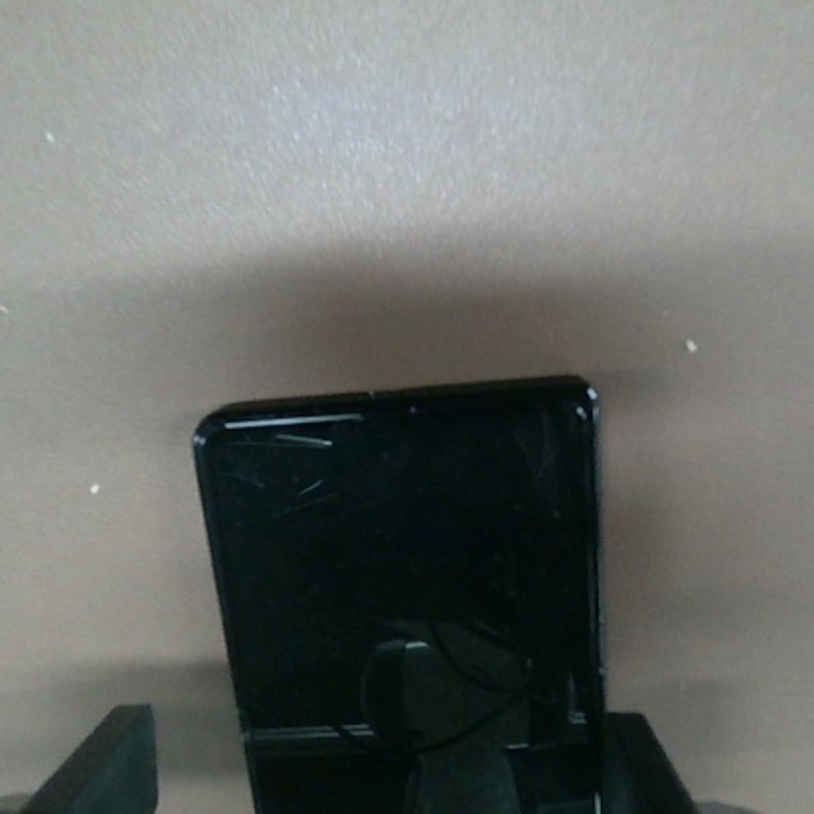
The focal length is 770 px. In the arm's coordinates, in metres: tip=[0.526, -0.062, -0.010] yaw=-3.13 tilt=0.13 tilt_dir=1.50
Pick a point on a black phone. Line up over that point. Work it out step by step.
Black phone: at (404, 538)
Where the gripper would land: (387, 729)
Offset right in the image ≈ 0.006 m
Offset up in the image ≈ 0.052 m
Image right, in the arm's axes = (cos(yaw), sin(yaw)) = (cos(-3.13), sin(-3.13)) = (-1.000, -0.012)
Image up, in the arm's axes = (-sin(yaw), cos(yaw)) = (0.012, -1.000)
Move = offset right × image right + offset up × image up = 0.006 × (-1.000, -0.012) + 0.052 × (0.012, -1.000) = (-0.005, -0.052) m
New position = tip + move = (0.526, -0.062) + (-0.005, -0.052) = (0.521, -0.114) m
Distance to move = √((-0.005)² + (-0.052)²) = 0.052 m
Lined up to begin with (within 0.02 m)? 0.052 ≥ 0.02, so no
